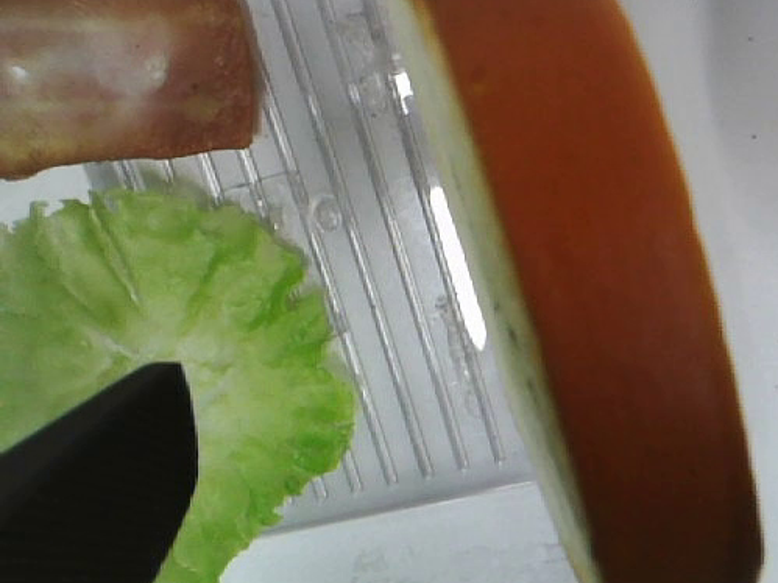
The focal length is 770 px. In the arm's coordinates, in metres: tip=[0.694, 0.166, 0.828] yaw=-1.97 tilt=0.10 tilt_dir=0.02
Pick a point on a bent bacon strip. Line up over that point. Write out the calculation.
Bent bacon strip: at (119, 74)
Going straight down, the gripper lands at: (503, 230)
Offset right in the image ≈ -0.100 m
Offset up in the image ≈ 0.041 m
Image right, in the arm's axes = (cos(yaw), sin(yaw)) = (cos(-1.97), sin(-1.97)) = (-0.389, -0.921)
Image up, in the arm's axes = (-sin(yaw), cos(yaw)) = (0.921, -0.389)
Move = offset right * image right + offset up * image up = -0.100 * (-0.389, -0.921) + 0.041 * (0.921, -0.389) = (0.077, 0.076) m
Target = tip + move = (0.694, 0.166) + (0.077, 0.076) = (0.771, 0.242) m
Distance to move = sqrt(0.077^2 + 0.076^2) = 0.108 m
Lined up to begin with (within 0.02 m)? 0.108 >= 0.02, so no
